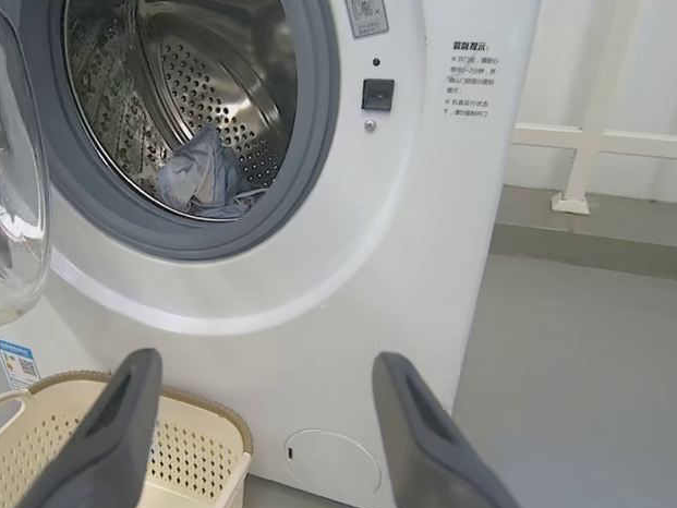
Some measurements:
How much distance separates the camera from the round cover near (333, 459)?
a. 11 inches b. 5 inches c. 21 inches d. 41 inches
c

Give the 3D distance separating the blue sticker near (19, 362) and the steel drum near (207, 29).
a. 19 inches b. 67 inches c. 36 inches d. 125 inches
a

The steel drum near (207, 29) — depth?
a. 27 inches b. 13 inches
a

